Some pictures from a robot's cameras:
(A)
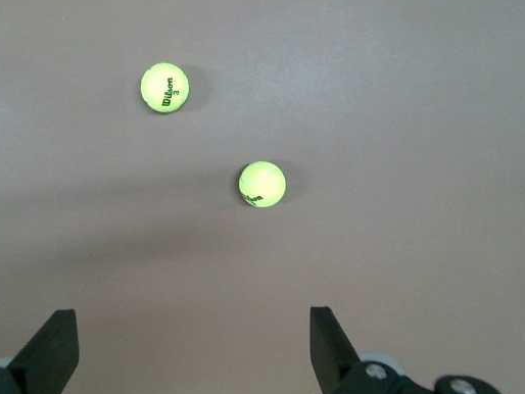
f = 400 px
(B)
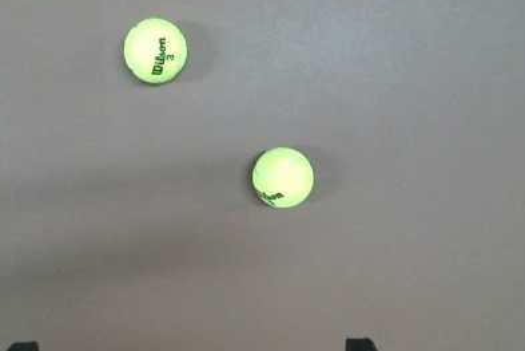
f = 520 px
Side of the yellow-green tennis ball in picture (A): left.
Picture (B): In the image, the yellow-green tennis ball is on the left.
